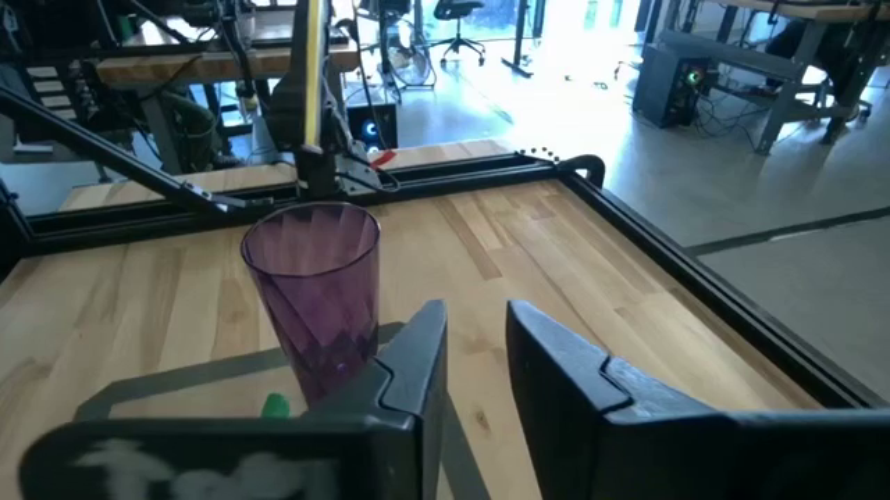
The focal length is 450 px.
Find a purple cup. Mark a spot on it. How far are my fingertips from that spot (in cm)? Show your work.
Where the fingertips would meet: at (486, 324), depth: about 10.9 cm
Purple cup: at (310, 256), depth: about 34.0 cm
Ahead = object depth - fingertip depth = 34.0 - 10.9 = 23.1 cm
Right of the fingertips: about -11.0 cm
Down from the fingertips: about -1.2 cm
Straight-line distance = sqrt(ahead^2 + right^2 + down^2) = sqrt(23.1^2 + (-11.0)^2 + (-1.2)^2) = 25.6 cm
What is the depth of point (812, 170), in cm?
263.0
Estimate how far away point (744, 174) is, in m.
2.576
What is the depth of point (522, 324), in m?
0.092
